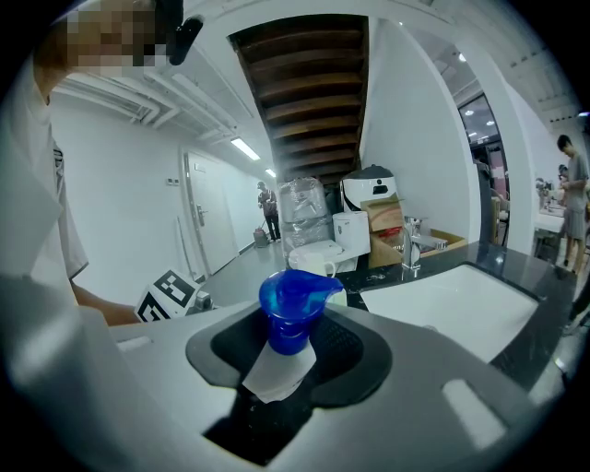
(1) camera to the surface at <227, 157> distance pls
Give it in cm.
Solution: It's roughly 278.1 cm from the lens.
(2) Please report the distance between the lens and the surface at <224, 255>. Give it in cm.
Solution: Depth: 235.2 cm.
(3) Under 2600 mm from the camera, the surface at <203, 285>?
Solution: yes
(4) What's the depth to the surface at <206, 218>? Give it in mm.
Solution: It's roughly 2019 mm from the lens.
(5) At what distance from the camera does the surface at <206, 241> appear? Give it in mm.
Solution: 1974 mm or so.
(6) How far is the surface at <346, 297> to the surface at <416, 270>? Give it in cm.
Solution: 27.4 cm
